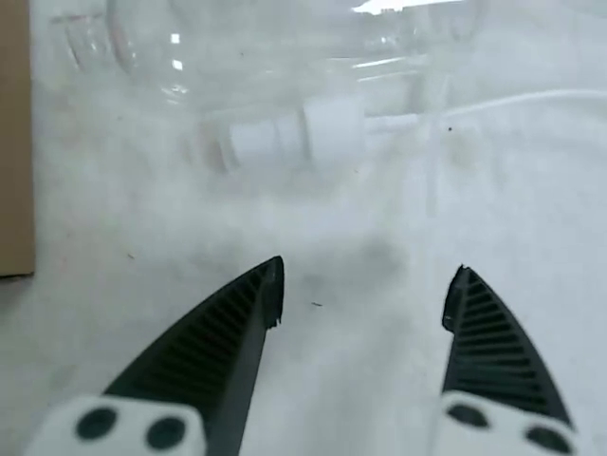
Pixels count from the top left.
Query: Now determine: the spot at (x=195, y=361) or the spot at (x=206, y=121), which is farther from the camera?
A. the spot at (x=195, y=361)
B. the spot at (x=206, y=121)
Result: B
Query: Can you tell if the spot at (x=289, y=210) is more than 26 centimeters away from the camera?
A. Yes
B. No
Result: B
Query: Distance from camera to the spot at (x=285, y=397): does it exceed 33 centimeters?
A. Yes
B. No
Result: B
Query: What's the distance to the spot at (x=319, y=49) from the camera position?
A. 44.3 centimeters
B. 25.5 centimeters
C. 14.7 centimeters
Result: C
Query: Find the depth of the spot at (x=151, y=391).
A. 32.1 centimeters
B. 12.9 centimeters
C. 20.4 centimeters
D. 8.2 centimeters
Result: D
Query: What distance separates the spot at (x=289, y=210) from the spot at (x=285, y=397)?
A. 12.8 centimeters
B. 6.1 centimeters
Result: B
Query: In the actual world, the spot at (x=465, y=103) is how far from the spot at (x=206, y=121)?
A. 9.0 centimeters
B. 18.7 centimeters
Result: A
Query: Depth estimate for the spot at (x=465, y=103), please.
A. 8.1 centimeters
B. 4.3 centimeters
C. 2.3 centimeters
D. 15.1 centimeters
Result: D
